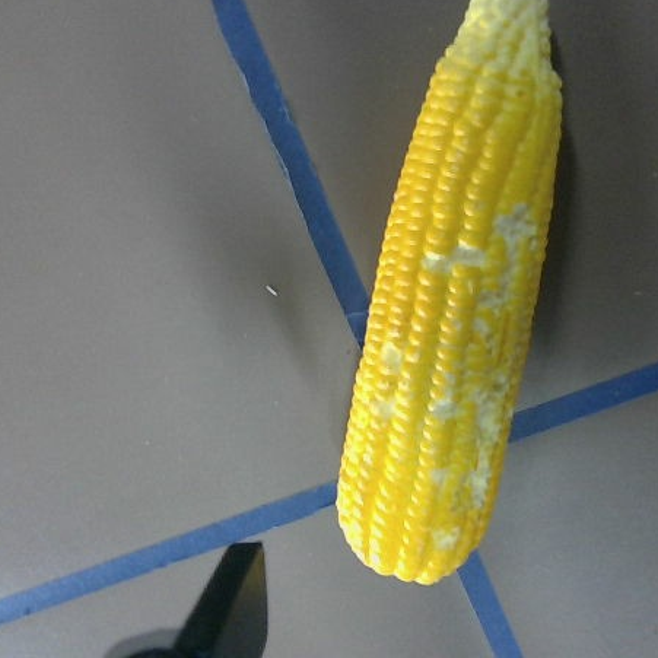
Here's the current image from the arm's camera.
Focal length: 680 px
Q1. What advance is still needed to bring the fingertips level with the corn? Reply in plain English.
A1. Approx. 3.2 cm.

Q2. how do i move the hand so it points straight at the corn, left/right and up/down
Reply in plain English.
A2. Go 0.2 cm left and 5.5 cm up.

